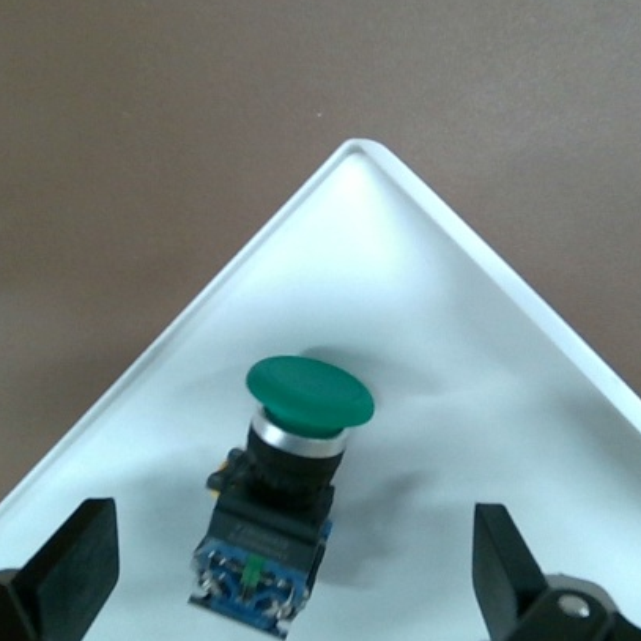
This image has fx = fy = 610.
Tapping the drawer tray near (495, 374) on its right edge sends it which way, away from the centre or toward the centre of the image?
toward the centre
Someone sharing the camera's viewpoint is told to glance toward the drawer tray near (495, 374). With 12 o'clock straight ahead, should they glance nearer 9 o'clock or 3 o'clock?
3 o'clock
